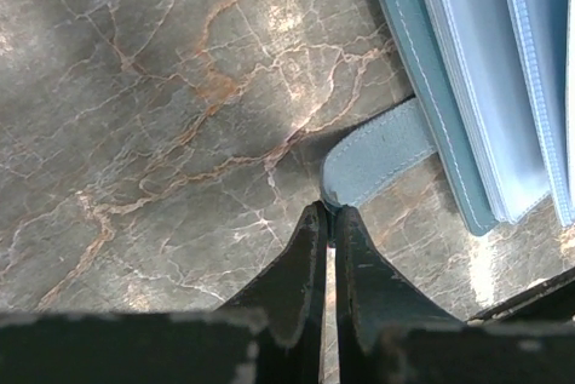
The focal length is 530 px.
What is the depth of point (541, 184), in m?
0.182
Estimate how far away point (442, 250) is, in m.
0.202
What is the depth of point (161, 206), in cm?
14.8
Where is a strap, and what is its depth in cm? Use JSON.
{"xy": [390, 143], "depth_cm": 16.6}
